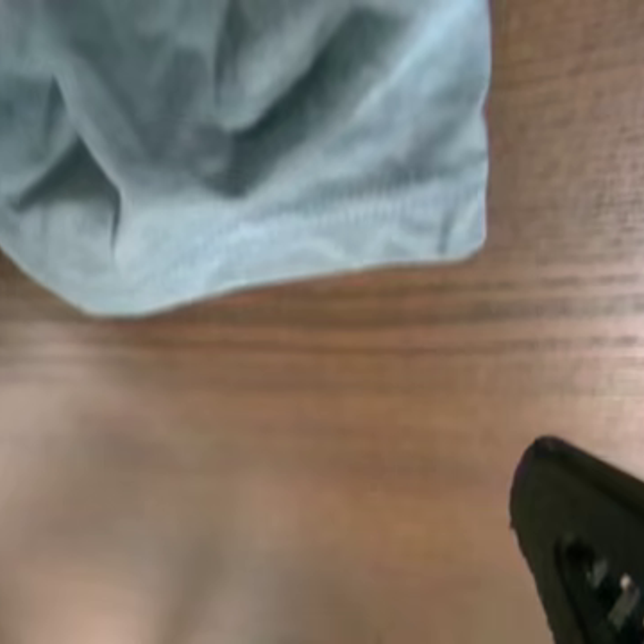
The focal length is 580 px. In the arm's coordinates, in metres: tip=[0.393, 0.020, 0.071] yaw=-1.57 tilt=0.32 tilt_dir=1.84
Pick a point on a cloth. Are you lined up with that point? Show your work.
Cloth: at (203, 149)
Spot straight below the gripper: (336, 300)
Offset right in the picture ≈ -0.030 m
Offset up in the picture ≈ 0.047 m
Picture right, in the arm's axes = (cos(yaw), sin(yaw)) = (cos(-1.57), sin(-1.57)) = (0.001, -1.000)
Picture up, in the arm's axes = (-sin(yaw), cos(yaw)) = (1.000, 0.001)
Move = offset right · picture right + offset up · picture up = -0.030 · (0.001, -1.000) + 0.047 · (1.000, 0.001) = (0.047, 0.030) m
New position = tip + move = (0.393, 0.020) + (0.047, 0.030) = (0.440, 0.050) m
Distance to move = √(0.047² + 0.030²) = 0.056 m
Lined up (within 0.02 m)? 0.056 ≥ 0.02, so no
